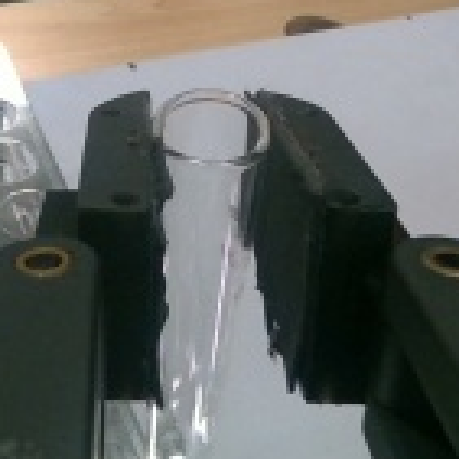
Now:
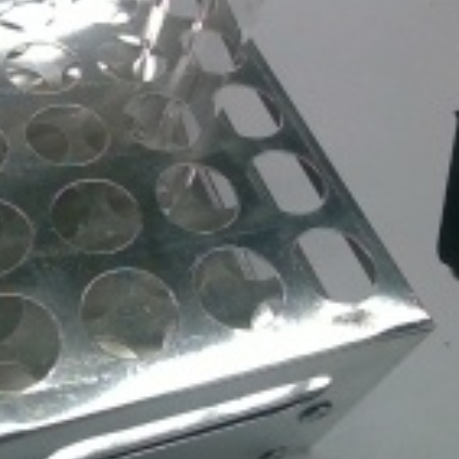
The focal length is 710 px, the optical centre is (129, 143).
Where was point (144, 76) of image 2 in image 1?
out of view
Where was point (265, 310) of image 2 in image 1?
out of view
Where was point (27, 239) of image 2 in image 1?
out of view
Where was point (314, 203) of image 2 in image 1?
out of view
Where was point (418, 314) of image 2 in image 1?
out of view
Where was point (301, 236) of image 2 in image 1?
out of view
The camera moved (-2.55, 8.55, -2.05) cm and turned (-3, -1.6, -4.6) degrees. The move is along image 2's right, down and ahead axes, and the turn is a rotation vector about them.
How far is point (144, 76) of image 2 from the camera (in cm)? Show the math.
Same point in image 1: out of view, so can't triangulate
Estimated depth: about 18.3 cm
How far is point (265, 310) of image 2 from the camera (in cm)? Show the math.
Same point in image 1: out of view, so can't triangulate
Estimated depth: about 14.1 cm
